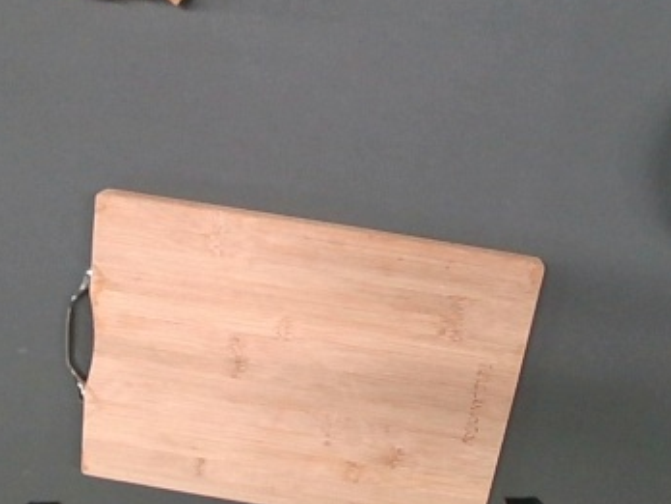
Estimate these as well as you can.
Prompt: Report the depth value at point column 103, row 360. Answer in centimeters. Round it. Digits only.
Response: 58

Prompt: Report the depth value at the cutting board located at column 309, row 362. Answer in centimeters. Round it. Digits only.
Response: 57

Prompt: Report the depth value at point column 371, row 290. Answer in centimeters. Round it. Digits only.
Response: 55

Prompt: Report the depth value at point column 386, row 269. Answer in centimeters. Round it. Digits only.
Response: 55

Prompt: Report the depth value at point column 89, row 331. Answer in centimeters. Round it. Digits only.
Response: 58

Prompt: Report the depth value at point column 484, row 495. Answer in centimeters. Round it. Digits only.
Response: 59

